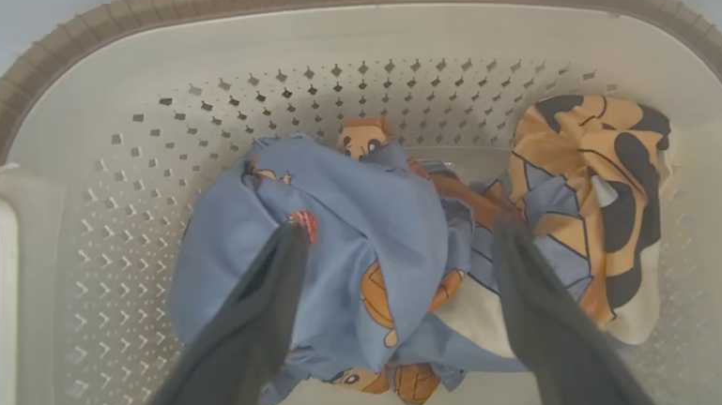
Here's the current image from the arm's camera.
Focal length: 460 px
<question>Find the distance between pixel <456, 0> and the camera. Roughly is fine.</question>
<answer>18 centimetres</answer>
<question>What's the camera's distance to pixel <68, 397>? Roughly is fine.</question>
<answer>18 centimetres</answer>
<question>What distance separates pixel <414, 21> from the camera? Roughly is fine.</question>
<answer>18 centimetres</answer>
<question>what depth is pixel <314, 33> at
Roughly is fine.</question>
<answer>18 centimetres</answer>
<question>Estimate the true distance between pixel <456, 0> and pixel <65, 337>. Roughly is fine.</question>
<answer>19 centimetres</answer>
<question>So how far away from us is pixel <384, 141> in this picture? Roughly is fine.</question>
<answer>23 centimetres</answer>
